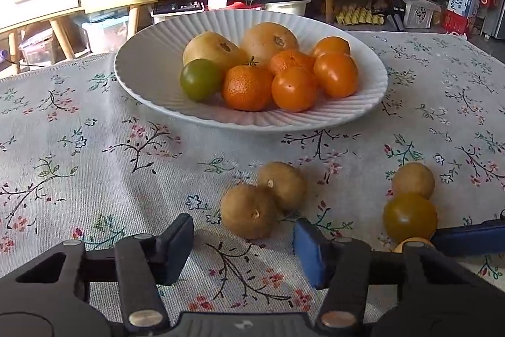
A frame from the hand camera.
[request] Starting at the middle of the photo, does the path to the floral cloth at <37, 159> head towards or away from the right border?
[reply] away from
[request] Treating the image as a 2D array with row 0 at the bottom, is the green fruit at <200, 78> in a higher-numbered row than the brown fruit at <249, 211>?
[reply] yes
